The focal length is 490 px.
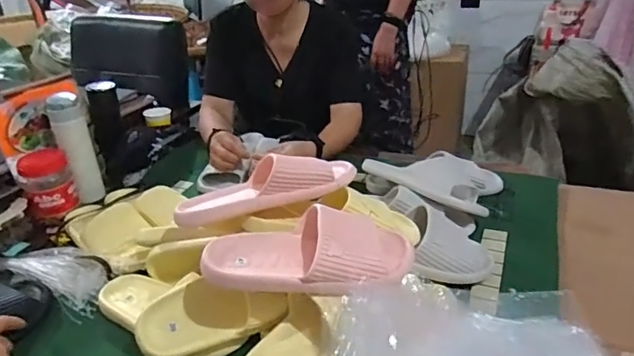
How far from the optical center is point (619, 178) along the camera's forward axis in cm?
106.0

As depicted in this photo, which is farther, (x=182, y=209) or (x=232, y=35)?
(x=232, y=35)

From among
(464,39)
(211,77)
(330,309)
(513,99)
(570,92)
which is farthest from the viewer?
(464,39)

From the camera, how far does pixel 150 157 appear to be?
1070 mm

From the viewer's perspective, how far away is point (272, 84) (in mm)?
1276

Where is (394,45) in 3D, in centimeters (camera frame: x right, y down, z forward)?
(26.1, -44.6, 164.7)

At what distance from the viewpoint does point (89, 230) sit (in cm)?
83.2

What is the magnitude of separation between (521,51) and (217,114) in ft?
4.875

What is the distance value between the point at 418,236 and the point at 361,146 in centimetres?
100.1

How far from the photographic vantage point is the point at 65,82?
102.0cm

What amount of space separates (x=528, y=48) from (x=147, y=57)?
1.538m

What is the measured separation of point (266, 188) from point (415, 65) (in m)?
1.287

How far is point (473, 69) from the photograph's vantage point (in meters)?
2.375

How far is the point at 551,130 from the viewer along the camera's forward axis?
1.103 meters

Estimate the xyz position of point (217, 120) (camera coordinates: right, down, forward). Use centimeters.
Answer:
(-24.9, -14.3, 122.8)

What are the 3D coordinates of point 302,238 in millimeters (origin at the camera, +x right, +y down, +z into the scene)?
(-18, 76, 616)

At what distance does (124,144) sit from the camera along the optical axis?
1068mm

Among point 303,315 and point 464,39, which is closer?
point 303,315

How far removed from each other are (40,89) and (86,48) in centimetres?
82.3

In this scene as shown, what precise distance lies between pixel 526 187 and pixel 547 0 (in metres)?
1.553

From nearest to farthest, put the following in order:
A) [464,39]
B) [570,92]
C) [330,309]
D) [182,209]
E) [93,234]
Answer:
1. [330,309]
2. [182,209]
3. [93,234]
4. [570,92]
5. [464,39]

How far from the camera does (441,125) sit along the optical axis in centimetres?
222.4

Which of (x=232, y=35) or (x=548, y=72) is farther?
(x=232, y=35)
